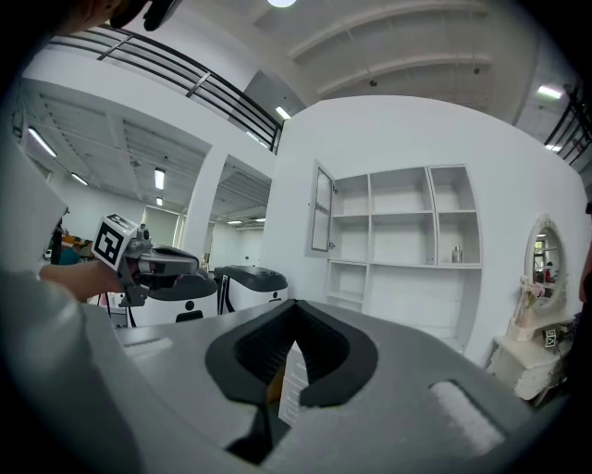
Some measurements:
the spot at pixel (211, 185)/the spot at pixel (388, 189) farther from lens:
The spot at pixel (211, 185)
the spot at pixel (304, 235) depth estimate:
4.7 feet
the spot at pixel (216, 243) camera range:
20.4 feet
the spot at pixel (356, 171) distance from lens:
3.8 feet
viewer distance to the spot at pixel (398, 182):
2.9 feet
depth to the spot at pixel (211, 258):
19.8 feet
